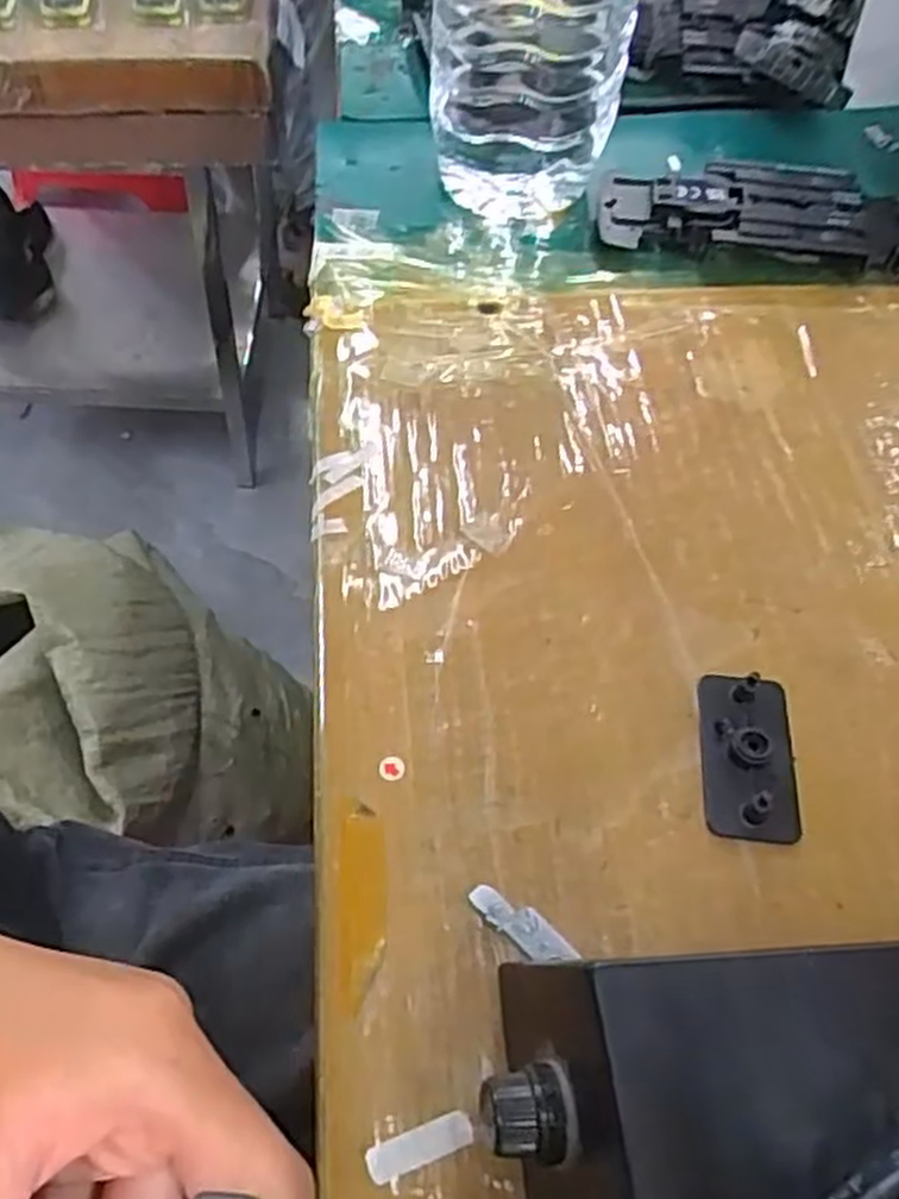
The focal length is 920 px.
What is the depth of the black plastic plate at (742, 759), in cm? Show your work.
Opposite edges: (745, 675), (757, 843)
True size: about 3.9 cm
Apparent size = sqrt((757 - 745)^2 + (843 - 675)^2) = 168 px
Depth = focal length * true size / apparent size = 920 * 3.9 / 168 = 21.4 cm
